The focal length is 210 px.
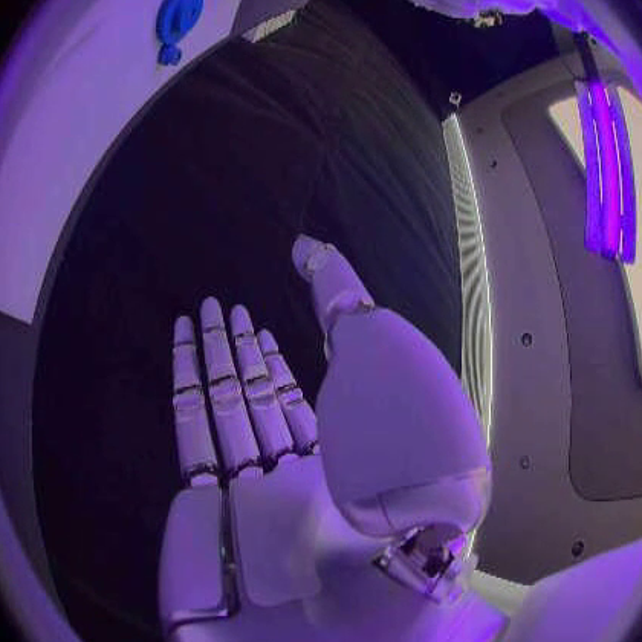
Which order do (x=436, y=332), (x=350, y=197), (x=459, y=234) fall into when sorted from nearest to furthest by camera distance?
(x=350, y=197)
(x=436, y=332)
(x=459, y=234)

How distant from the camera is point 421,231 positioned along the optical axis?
3.533 feet

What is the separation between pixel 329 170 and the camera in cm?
73.6

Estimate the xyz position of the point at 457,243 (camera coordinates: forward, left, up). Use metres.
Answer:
(1.419, -1.125, 0.528)

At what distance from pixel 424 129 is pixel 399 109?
37.7cm

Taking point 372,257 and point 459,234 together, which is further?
point 459,234

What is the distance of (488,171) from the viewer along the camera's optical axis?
4.302ft

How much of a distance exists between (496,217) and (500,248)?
0.239 m

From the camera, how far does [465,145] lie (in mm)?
1490

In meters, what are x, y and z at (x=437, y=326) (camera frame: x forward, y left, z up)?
(1.100, -0.699, -0.022)

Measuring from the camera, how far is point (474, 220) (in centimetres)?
138.3

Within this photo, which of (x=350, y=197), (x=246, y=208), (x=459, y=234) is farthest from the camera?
(x=459, y=234)

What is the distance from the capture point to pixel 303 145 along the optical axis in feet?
2.207

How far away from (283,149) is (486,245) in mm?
1650

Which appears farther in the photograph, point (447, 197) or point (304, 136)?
point (447, 197)

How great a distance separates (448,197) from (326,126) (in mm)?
1270

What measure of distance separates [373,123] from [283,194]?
777 mm

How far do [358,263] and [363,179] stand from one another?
34.2cm

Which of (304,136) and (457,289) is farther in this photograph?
(457,289)

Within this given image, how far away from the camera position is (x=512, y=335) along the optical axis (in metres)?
1.089

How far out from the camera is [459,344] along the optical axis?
127.5cm

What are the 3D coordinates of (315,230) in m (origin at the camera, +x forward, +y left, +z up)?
(0.688, 0.020, 0.254)

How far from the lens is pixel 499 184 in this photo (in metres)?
1.230
